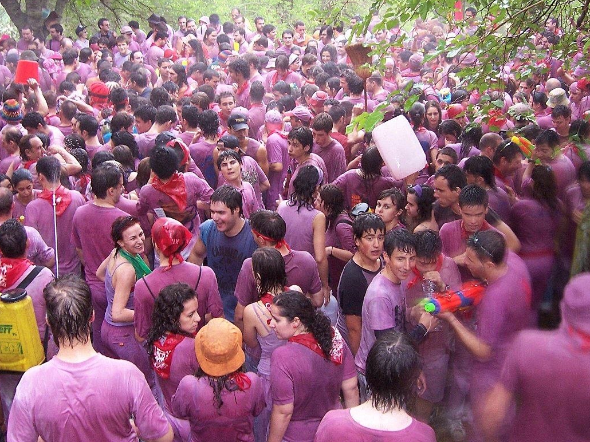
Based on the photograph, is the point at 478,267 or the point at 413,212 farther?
the point at 413,212

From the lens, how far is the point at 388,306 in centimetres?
352

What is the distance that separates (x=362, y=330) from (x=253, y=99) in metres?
4.78

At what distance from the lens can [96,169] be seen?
4396 mm

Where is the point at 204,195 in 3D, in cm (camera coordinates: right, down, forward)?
(-79, -22, 503)

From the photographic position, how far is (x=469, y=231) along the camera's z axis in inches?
167

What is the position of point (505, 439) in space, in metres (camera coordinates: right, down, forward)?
(0.98, 1.02, 2.77)

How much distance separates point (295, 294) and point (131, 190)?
10.0 ft

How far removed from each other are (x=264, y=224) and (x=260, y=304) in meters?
0.58

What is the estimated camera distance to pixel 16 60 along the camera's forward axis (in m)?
11.8

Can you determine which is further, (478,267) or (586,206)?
(586,206)

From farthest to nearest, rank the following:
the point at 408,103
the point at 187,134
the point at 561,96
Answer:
1. the point at 561,96
2. the point at 187,134
3. the point at 408,103

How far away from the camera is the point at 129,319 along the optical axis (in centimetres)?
389

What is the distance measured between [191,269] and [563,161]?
12.2ft

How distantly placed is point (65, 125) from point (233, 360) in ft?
17.1

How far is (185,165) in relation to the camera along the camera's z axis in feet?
17.6

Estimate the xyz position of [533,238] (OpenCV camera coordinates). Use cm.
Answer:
(179, 13, 443)

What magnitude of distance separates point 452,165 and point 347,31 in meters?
12.4

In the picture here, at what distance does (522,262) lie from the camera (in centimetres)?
371

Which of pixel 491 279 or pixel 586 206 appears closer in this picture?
pixel 491 279

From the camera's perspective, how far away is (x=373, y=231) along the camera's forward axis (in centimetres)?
379

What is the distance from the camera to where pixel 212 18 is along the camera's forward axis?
16065mm

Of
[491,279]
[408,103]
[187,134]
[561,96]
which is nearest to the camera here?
[491,279]
